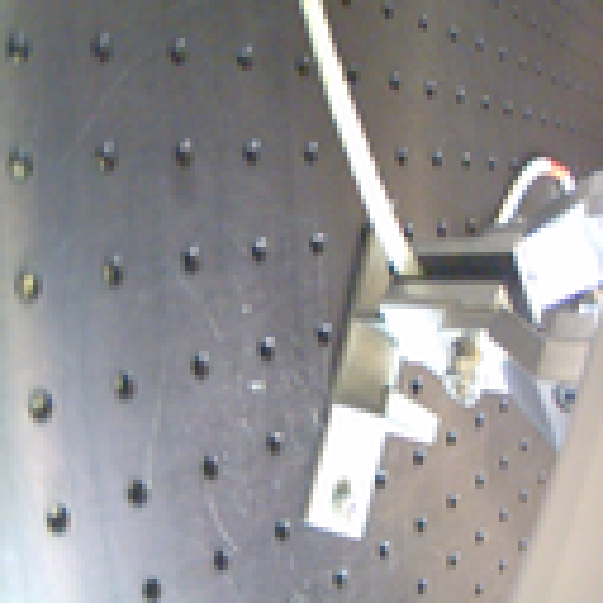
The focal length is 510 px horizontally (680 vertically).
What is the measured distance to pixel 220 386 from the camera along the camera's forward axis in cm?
15.0

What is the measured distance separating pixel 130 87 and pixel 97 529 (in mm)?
93

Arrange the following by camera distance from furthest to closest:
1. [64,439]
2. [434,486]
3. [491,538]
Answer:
1. [491,538]
2. [434,486]
3. [64,439]

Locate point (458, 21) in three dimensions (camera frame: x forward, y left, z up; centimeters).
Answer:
(22.4, -7.6, 10.2)

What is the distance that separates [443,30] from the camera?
0.710 feet

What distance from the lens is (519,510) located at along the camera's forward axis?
262 mm

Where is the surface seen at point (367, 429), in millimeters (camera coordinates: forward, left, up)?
(184, -25, -36)

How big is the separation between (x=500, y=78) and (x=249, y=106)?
0.523ft

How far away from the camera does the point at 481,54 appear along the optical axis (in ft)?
0.772

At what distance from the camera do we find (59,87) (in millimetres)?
120

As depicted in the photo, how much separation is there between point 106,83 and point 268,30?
0.058 m

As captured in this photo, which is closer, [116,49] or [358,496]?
[116,49]

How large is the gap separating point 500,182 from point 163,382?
0.616 feet

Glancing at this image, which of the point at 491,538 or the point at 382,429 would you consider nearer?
the point at 382,429

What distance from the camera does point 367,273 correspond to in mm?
185

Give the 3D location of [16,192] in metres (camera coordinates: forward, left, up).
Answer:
(0.114, 0.072, 0.021)

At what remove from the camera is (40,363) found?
118 mm

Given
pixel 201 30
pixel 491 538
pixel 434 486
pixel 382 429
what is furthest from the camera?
pixel 491 538

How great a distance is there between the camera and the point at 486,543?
242 mm

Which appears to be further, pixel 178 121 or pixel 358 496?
pixel 358 496

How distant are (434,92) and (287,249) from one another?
9.7cm

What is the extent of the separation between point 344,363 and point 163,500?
73mm

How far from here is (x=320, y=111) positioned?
0.173m
